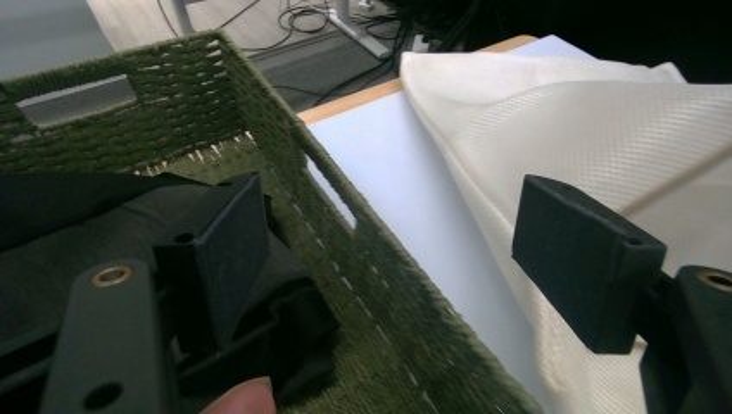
Could you check if the dark clothes at 69,250 is closer to the camera than 43 centimetres? yes
Guess how far the bag at 605,121 is from the lens. Estimated at 26.8 centimetres.
how far between the dark clothes at 69,250 and the basket wall at 380,259 Best guess: 17.6 centimetres.
How far away does the basket wall at 380,259 sit from the point where this was shot? That's 21.9 centimetres.
how far away is the point at 258,169 from the camera in this shot It's 37.9 centimetres away.
What depth does the camera see the point at 667,313 at? 6.7 centimetres or so.
